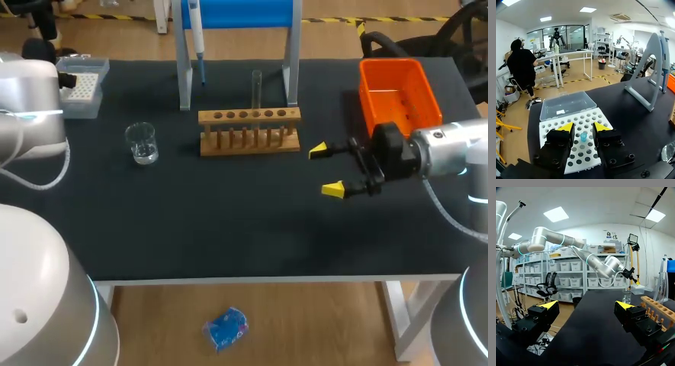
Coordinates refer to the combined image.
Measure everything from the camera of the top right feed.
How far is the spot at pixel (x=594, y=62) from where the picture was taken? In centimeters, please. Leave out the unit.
332.2
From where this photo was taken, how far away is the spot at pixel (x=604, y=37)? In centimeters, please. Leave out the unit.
394.2
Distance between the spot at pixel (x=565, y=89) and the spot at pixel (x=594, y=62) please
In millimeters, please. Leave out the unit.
2190
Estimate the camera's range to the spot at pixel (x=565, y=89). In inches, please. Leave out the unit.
65.7
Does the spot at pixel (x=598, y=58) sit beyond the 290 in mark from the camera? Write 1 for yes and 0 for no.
0
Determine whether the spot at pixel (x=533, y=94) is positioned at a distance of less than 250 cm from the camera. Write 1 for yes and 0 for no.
1
